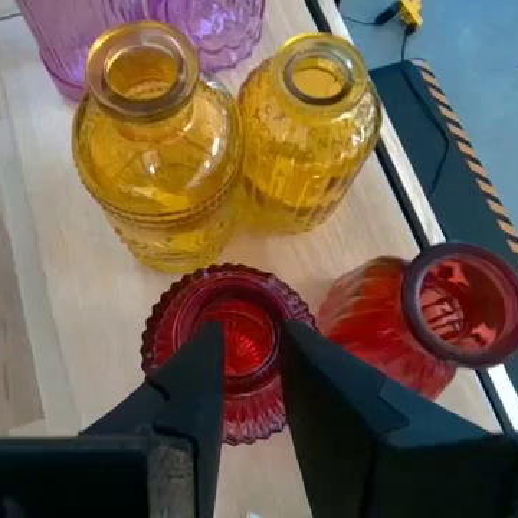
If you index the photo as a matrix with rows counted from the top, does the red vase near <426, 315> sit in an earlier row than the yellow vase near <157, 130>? No.
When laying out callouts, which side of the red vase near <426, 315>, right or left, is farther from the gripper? Right.
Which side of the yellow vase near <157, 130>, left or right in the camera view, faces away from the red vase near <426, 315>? Left.
